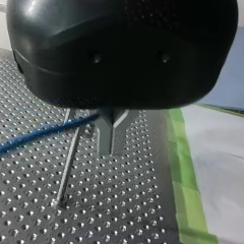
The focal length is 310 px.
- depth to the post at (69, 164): 339 mm
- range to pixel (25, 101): 554 mm
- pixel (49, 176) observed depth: 406 mm
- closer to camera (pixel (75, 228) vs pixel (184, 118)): Pixel (75, 228)
